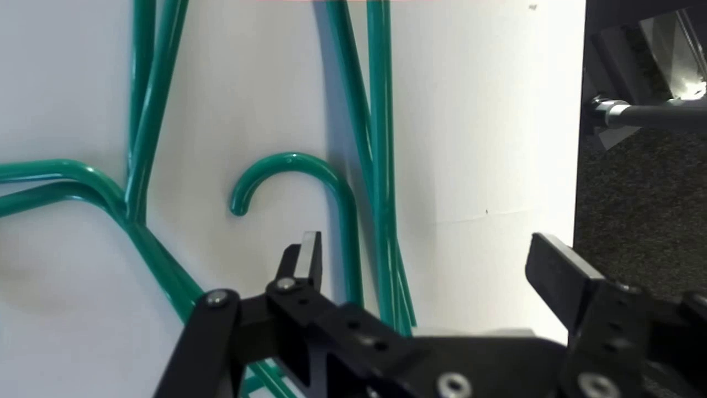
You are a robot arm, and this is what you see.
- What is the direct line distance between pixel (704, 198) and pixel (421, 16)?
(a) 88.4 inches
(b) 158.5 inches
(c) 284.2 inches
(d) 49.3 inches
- (d)
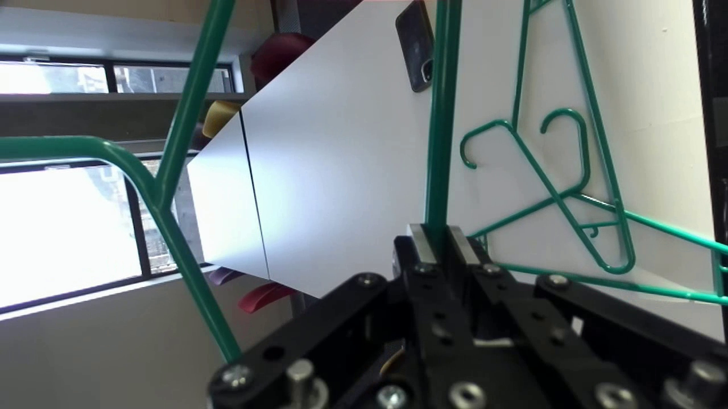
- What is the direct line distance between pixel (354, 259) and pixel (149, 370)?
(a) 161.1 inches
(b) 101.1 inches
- (b)
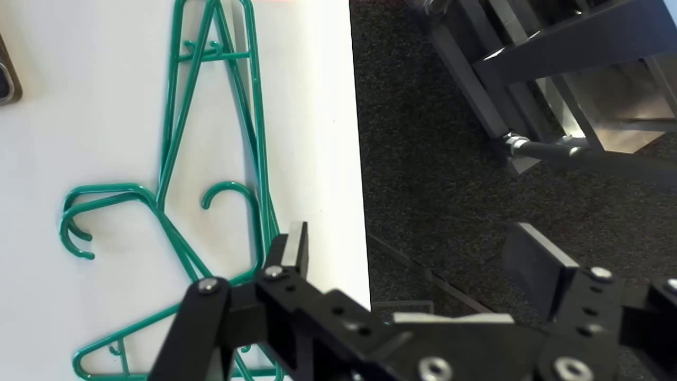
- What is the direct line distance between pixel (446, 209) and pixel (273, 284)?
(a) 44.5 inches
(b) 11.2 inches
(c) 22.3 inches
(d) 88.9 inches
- (a)
